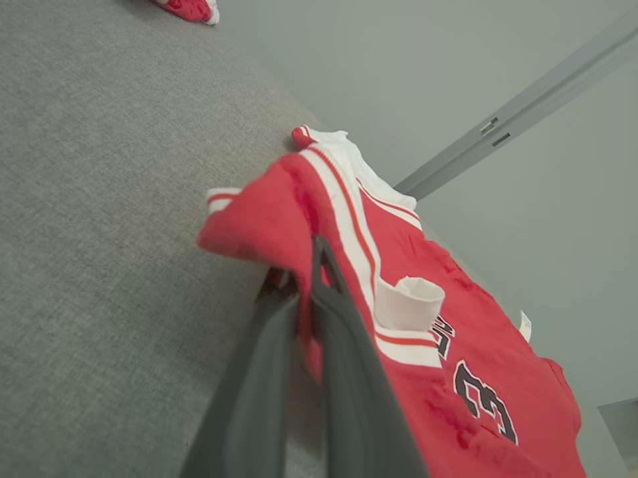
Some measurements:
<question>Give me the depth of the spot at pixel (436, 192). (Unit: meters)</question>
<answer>0.699 m</answer>
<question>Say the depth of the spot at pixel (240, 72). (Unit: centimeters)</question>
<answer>27.5 cm</answer>
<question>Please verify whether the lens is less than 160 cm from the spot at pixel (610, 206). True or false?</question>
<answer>True</answer>
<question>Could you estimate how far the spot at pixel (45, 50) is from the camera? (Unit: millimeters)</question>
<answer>143 mm</answer>
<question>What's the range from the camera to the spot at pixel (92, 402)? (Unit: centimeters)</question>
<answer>9.6 cm</answer>
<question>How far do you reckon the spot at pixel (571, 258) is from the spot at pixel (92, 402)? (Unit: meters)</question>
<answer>0.921 m</answer>
